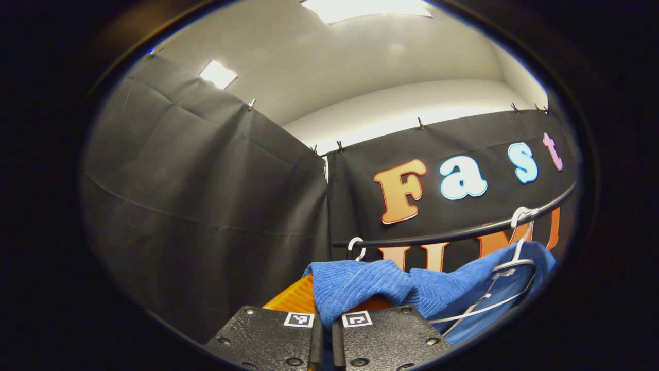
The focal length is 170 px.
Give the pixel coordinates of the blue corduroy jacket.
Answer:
(360,286)

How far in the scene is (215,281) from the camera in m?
0.318

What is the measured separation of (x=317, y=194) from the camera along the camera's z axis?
3.016ft

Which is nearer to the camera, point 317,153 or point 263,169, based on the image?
point 263,169

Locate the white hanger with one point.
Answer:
(505, 302)

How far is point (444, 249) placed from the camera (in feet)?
1.613

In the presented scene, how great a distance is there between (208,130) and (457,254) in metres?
1.080

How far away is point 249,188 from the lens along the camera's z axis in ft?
1.849

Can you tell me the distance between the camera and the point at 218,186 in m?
0.451

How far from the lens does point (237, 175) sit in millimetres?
527

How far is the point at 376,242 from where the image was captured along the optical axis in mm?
301

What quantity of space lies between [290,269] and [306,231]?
0.225m

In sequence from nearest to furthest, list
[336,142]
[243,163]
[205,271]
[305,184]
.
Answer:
[205,271], [243,163], [305,184], [336,142]

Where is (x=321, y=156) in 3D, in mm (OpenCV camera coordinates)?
(-53, -244, 1127)

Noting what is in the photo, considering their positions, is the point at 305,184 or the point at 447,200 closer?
the point at 447,200

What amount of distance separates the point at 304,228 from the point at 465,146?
0.943m

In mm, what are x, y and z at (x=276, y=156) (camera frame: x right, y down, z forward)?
(-250, -167, 745)

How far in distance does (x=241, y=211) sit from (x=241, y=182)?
4.73 inches

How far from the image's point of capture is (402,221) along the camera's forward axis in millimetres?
663
